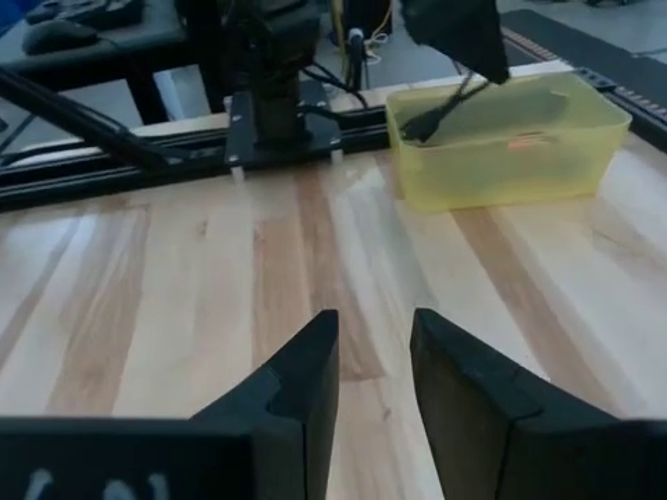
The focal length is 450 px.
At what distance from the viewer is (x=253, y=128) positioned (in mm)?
525

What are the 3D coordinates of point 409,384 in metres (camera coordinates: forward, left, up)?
(0.271, -0.046, -0.081)

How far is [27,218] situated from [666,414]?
1.889 feet

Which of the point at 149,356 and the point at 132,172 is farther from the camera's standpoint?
the point at 132,172

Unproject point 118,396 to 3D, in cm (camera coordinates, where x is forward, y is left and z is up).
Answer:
(28.7, 13.8, -9.4)

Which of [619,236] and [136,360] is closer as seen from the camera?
[136,360]

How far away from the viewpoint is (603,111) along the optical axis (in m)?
0.388

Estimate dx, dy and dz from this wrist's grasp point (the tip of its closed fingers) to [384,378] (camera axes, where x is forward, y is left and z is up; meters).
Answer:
(0.166, -0.021, -0.060)

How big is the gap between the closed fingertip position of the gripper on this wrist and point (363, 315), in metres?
0.211

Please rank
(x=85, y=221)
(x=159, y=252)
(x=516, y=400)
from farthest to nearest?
1. (x=85, y=221)
2. (x=159, y=252)
3. (x=516, y=400)

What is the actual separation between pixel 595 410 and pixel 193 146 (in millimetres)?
528

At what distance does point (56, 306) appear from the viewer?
1.191ft

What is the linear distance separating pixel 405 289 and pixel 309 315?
7.3 centimetres

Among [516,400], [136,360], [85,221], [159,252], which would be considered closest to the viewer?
[516,400]

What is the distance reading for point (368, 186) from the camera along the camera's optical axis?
0.449m

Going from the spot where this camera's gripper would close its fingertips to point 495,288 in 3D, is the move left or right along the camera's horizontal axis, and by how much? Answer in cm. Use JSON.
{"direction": "right", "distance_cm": 10.6}

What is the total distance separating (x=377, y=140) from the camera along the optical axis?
0.504 metres

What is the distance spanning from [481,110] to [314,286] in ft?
0.897

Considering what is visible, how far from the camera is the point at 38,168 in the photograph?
0.507 metres

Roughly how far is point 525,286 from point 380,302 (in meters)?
0.105

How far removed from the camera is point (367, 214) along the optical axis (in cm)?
41.3

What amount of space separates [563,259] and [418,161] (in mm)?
135

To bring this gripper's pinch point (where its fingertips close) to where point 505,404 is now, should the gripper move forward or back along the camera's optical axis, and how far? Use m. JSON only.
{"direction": "back", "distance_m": 0.048}

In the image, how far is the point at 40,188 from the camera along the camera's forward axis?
0.486 metres

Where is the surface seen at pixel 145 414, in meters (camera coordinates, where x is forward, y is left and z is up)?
(0.275, 0.116, -0.102)

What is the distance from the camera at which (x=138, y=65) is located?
0.810 meters

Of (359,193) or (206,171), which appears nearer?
(359,193)
